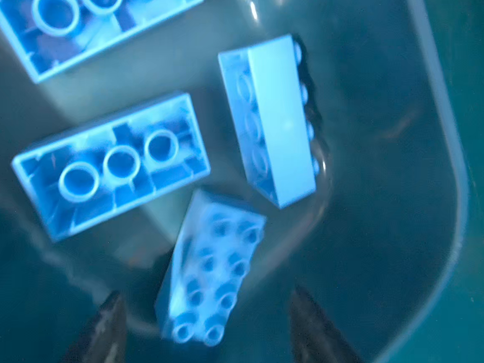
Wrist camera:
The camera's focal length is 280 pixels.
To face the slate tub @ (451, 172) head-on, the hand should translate 0.09 meters to the right and 0.03 meters up.
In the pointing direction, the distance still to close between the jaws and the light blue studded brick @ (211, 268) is 0.03 meters.
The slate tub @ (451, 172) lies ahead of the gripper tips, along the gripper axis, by 0.03 meters.
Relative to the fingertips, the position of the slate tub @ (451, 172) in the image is higher.
